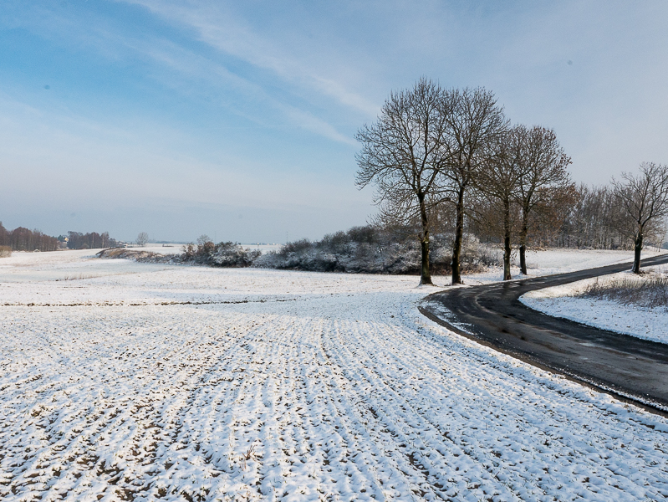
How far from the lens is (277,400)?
6623 mm

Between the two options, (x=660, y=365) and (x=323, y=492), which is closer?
(x=323, y=492)

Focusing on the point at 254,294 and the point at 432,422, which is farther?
the point at 254,294

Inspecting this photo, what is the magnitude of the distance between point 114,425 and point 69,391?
1966mm

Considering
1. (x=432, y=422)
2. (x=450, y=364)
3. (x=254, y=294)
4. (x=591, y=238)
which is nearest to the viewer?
(x=432, y=422)

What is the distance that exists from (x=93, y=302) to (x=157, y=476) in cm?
1776

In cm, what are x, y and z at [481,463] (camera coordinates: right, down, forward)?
(179, 263, 480)

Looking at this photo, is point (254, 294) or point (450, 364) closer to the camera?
point (450, 364)

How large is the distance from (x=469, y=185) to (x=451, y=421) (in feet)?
76.3

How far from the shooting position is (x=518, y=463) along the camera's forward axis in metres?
4.80

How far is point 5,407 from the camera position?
18.7 ft

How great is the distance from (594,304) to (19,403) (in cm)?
2036

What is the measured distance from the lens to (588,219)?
80.0 meters

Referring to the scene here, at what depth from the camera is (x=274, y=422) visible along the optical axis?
5757 millimetres

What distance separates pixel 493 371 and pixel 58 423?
27.0ft

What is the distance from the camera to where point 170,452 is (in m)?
4.71

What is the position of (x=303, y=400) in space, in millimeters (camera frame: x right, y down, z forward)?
(-566, 2691, 6686)

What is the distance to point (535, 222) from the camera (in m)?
31.9

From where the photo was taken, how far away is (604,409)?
21.2 feet

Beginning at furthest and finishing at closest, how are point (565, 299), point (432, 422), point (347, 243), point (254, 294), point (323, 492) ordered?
point (347, 243)
point (254, 294)
point (565, 299)
point (432, 422)
point (323, 492)

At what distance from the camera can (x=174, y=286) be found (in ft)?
95.9

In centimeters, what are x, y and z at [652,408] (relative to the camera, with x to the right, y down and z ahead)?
(507, 256, 655)

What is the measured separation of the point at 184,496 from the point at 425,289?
23236 millimetres
